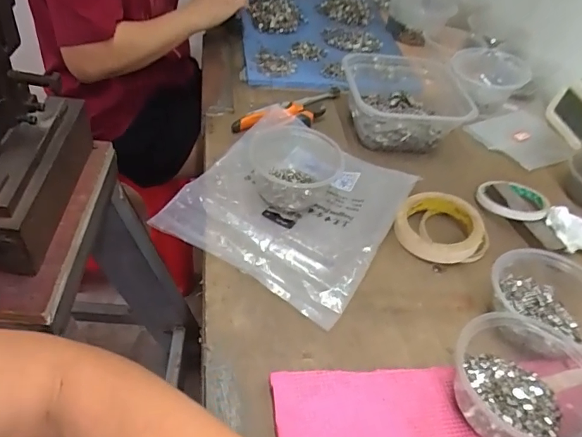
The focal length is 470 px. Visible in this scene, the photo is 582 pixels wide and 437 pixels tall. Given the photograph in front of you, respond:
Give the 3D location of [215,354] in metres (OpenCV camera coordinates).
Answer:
(-0.071, 0.126, 0.430)

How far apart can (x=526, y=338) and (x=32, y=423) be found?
43.1cm

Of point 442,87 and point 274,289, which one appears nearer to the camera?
point 274,289

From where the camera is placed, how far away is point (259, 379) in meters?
0.42

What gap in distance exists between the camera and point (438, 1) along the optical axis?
0.98 metres

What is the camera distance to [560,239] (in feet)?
1.92

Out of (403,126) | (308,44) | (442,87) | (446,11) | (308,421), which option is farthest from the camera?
(446,11)

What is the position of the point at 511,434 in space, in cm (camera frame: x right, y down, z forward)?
(17.6, 17.3, 38.6)

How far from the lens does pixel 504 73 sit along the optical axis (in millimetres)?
805

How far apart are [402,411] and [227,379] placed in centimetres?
15.4

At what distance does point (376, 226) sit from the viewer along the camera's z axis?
21.72 inches

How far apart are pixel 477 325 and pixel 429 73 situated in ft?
1.51

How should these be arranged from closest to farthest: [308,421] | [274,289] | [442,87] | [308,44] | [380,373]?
1. [308,421]
2. [380,373]
3. [274,289]
4. [442,87]
5. [308,44]

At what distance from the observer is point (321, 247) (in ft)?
1.76

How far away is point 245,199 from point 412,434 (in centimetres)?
31.4

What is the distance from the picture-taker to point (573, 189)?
25.93 inches

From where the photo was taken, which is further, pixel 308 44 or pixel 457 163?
pixel 308 44

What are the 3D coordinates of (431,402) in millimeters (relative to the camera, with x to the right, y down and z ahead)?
(123, 162, 420)

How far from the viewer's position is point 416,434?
39.9 cm

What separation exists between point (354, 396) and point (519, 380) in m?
0.15

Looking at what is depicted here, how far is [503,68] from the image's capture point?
2.642 ft

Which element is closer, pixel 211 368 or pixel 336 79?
pixel 211 368

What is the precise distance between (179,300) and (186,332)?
80 mm
